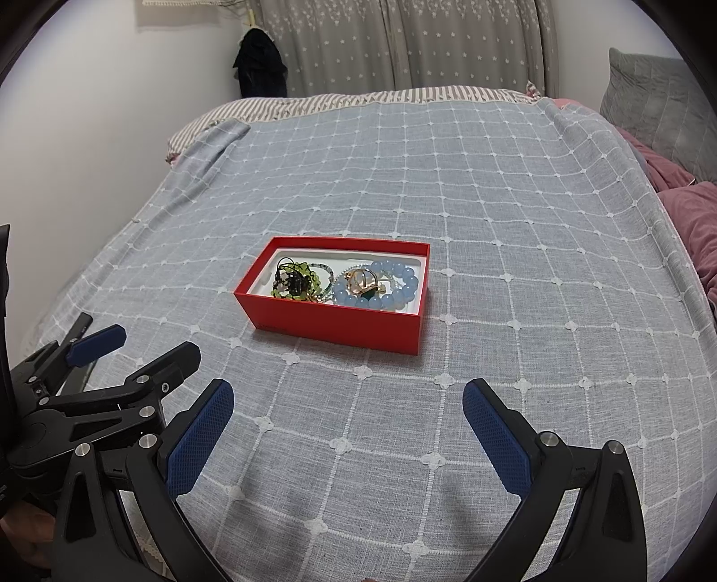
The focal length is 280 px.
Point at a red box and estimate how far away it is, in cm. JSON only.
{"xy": [352, 326], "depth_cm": 23.7}
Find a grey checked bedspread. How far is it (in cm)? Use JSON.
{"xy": [347, 465], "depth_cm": 18.3}
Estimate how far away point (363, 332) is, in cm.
24.0
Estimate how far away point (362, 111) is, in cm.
71.7
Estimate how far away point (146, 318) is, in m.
0.343
